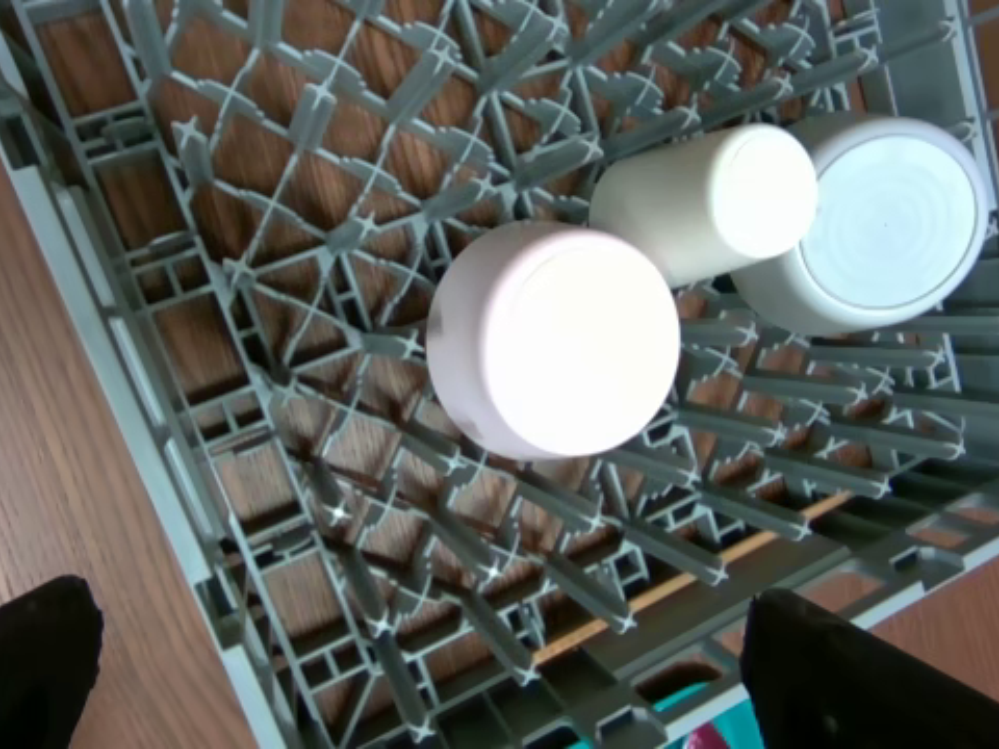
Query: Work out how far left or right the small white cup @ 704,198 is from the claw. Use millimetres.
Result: 120mm to the right, roughly.
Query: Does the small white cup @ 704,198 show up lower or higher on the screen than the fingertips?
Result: The small white cup @ 704,198 is higher in the photo.
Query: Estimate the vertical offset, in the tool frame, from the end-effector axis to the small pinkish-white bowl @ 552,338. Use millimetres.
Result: Shift 41mm down.
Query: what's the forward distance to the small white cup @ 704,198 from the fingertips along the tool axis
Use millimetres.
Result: About 221mm, forward only.
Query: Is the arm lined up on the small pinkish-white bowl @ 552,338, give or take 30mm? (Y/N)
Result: N
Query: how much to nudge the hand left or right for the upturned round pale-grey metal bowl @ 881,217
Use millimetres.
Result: From here, 218mm to the right.
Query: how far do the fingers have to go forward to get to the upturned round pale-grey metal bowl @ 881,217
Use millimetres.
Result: Something like 250mm.
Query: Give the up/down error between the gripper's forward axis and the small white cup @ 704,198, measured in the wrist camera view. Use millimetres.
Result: Offset is 14mm up.
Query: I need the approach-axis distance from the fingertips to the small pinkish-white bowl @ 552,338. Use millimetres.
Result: About 196mm, forward only.
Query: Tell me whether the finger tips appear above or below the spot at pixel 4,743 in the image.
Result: The finger tips appear above the spot at pixel 4,743 in the image.
